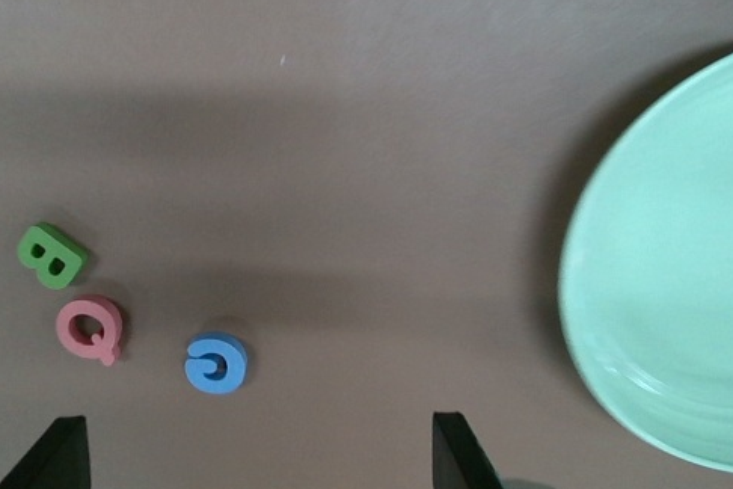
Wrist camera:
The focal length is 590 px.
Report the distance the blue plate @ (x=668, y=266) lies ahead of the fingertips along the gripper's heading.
10.7 centimeters
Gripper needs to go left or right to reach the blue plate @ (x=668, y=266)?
right
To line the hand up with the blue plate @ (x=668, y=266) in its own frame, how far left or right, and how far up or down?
18.4 centimeters right, 2.2 centimeters up
